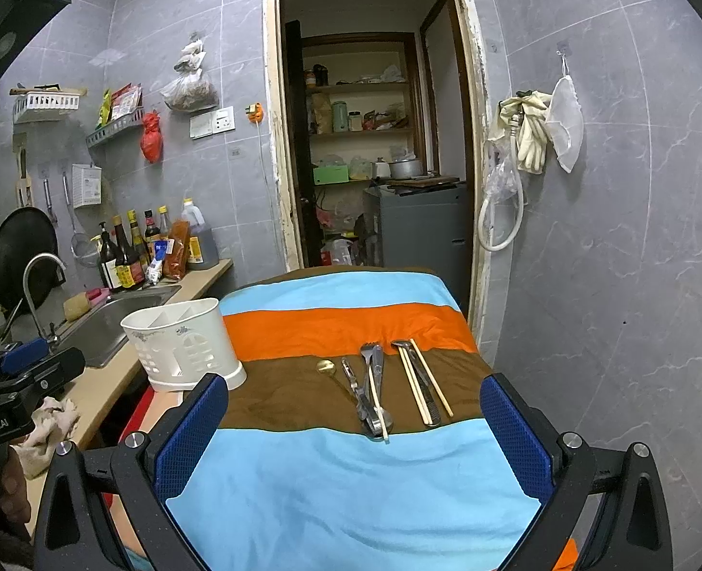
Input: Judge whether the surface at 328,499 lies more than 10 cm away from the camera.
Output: Yes.
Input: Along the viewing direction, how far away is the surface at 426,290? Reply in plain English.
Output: The camera depth at the surface at 426,290 is 64.7 cm.
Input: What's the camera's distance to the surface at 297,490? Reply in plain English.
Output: The distance from the camera to the surface at 297,490 is 24.0 cm.
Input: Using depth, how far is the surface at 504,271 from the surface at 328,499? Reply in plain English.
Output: A string stretched from the surface at 504,271 to the surface at 328,499 would measure 107.2 cm.
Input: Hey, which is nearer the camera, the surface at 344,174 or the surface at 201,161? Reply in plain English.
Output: Of the surface at 344,174 and the surface at 201,161, the one in front from the camera's view is the surface at 201,161.
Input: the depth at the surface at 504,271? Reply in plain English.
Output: In this image, the depth of the surface at 504,271 is roughly 106.0 cm.
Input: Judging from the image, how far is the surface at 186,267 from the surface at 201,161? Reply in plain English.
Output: As the crow flies, the surface at 186,267 to the surface at 201,161 is 38.1 cm.
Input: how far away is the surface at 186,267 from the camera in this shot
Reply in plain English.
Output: Relative to the camera, the surface at 186,267 sits at a depth of 93.5 cm.
